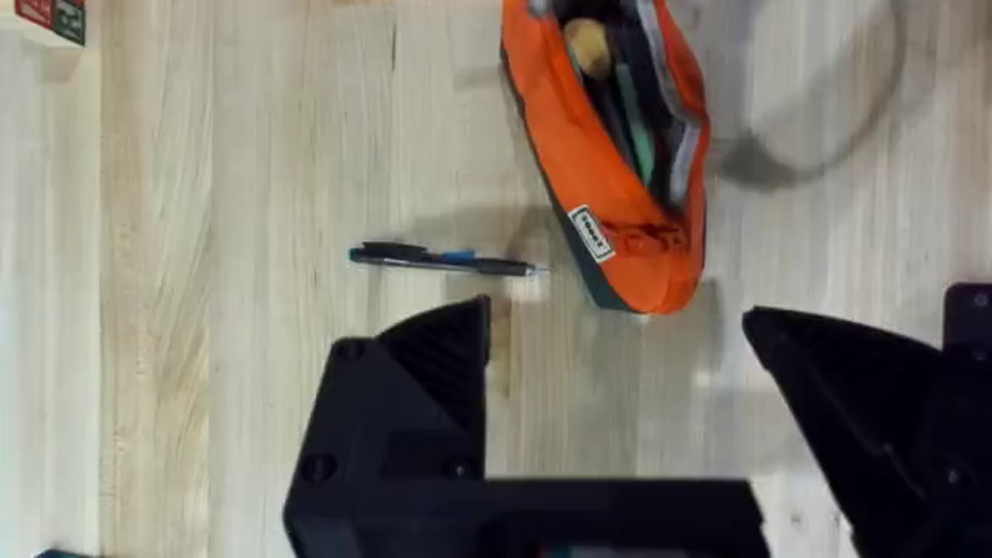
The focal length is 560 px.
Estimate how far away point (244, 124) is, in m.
0.420
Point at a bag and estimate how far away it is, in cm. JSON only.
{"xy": [611, 155], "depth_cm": 31.4}
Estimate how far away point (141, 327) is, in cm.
43.4
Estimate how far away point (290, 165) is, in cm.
41.8
